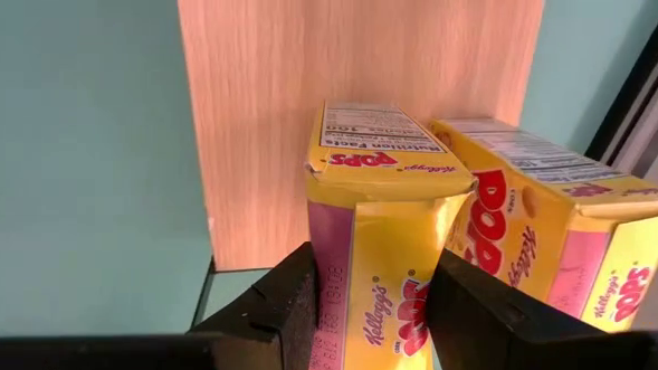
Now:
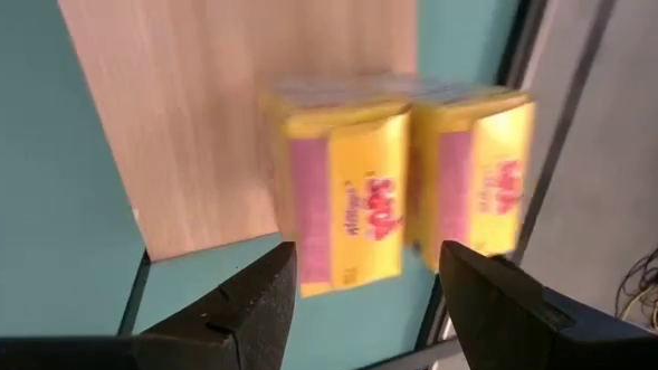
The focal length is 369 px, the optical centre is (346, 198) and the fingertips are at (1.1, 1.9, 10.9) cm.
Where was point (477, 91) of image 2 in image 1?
[611, 177]
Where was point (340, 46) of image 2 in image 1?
[443, 84]
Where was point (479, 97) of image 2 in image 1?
[620, 191]
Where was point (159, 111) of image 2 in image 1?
[251, 113]
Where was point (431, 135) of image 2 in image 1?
[558, 228]
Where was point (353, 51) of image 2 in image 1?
[456, 92]
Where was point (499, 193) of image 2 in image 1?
[619, 301]
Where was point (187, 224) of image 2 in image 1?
[256, 239]
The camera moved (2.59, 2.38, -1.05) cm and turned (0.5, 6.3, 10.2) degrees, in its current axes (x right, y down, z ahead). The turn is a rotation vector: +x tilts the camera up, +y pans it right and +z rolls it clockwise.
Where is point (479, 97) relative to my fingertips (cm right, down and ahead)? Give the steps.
Match in image 1: (620, 191)
Lens distortion: small
Corrected for the turn = (620, 191) rotated by (-0.5, -6.3, -10.2) degrees = (557, 153)
Parallax in x = 557 - 479 = 78 px
Pixels from centre = 557 - 346 = 211 px
Depth = (focal length · move right - pixels from centre · move ahead) / parallax = (369 · 2.59 - 211 · (-1.05)) / 78 = (955.71 - (-221.55)) / 78 = 1177.26 / 78 = 15.1 cm
Right of the camera = (x - centre x) · depth / focal length = (479 - 346) · 15.1 / 369 = 5.4 cm
Down from the camera = (y - centre y) · depth / focal length = (97 - 198) · 15.1 / 369 = -4.1 cm
From the fingertips = (right, down, depth) - fingertips = (5.4, -4.1, 15.1) - (1.1, 1.9, 10.9) = (4.3, -6.0, 4.2) cm
Between the fingers? no
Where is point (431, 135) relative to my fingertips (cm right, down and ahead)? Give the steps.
Match in image 1: (558, 228)
Lens distortion: small
Corrected for the turn = (558, 228) rotated by (-0.5, -6.3, -10.2) degrees = (509, 197)
Parallax in x = 509 - 431 = 78 px
Pixels from centre = 509 - 346 = 163 px
Depth = (focal length · move right - pixels from centre · move ahead) / parallax = (369 · 2.59 - 163 · (-1.05)) / 78 = (955.71 - (-171.15)) / 78 = 1126.86 / 78 = 14.4 cm
Right of the camera = (x - centre x) · depth / focal length = (431 - 346) · 14.4 / 369 = 3.3 cm
Down from the camera = (y - centre y) · depth / focal length = (135 - 198) · 14.4 / 369 = -2.5 cm
From the fingertips = (right, down, depth) - fingertips = (3.3, -2.5, 14.4) - (1.1, 1.9, 10.9) = (2.2, -4.4, 3.5) cm
Between the fingers? no
